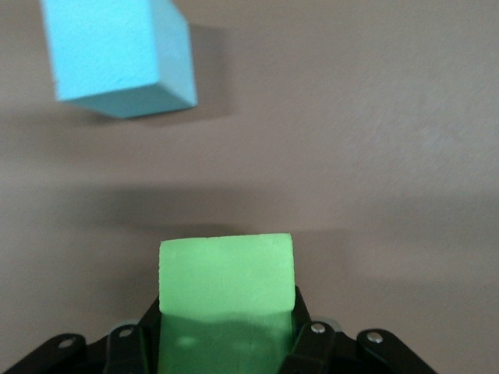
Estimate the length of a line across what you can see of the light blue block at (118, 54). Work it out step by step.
True span ≈ 8.3 cm
Edges: (51, 62), (189, 46)
Span in the image = sqrt((189 - 51)^2 + (62 - 46)^2) = 139 px
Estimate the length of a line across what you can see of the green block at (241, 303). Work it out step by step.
True span ≈ 5.8 cm
Edges: (160, 303), (293, 303)
Span in the image = 293 - 160 = 133 px
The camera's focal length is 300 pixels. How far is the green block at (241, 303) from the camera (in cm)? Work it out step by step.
Depth = focal length * true span / span in the image = 300 * 5.8 / 133 = 13.1 cm
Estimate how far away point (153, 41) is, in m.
0.15
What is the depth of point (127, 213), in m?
0.22
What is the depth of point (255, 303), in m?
0.12
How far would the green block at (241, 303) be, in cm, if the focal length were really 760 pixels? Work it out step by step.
Depth = focal length * true span / span in the image = 760 * 5.8 / 133 = 33.1 cm
